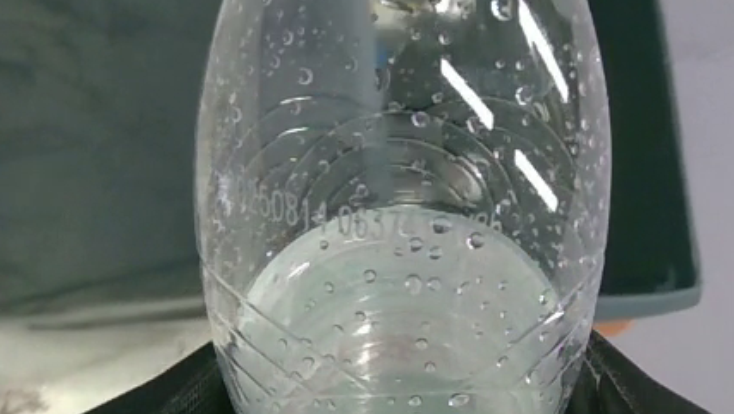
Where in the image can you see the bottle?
(403, 217)

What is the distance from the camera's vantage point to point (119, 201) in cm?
31.6

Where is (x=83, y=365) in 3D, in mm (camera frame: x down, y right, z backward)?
(103, -183, -499)

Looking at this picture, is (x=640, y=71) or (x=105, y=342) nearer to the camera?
(x=640, y=71)

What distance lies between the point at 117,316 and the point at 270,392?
10.14 inches

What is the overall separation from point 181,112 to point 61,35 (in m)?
0.112

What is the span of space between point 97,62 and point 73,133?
0.114ft

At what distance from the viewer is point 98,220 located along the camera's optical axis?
12.89 inches

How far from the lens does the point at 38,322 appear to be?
1.297ft

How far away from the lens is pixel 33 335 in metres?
0.479

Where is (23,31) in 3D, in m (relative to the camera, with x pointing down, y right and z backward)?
(-0.086, -0.168, -0.389)

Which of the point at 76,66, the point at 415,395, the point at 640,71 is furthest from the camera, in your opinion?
the point at 640,71

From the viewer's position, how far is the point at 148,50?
0.994 ft

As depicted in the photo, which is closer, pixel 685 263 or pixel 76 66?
pixel 76 66

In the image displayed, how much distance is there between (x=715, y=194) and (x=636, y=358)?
0.206 meters

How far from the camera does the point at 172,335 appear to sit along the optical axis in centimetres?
55.4

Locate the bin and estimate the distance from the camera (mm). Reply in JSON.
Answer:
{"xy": [50, 150], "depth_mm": 361}

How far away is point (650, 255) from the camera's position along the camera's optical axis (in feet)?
1.461

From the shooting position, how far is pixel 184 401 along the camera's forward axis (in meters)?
0.102
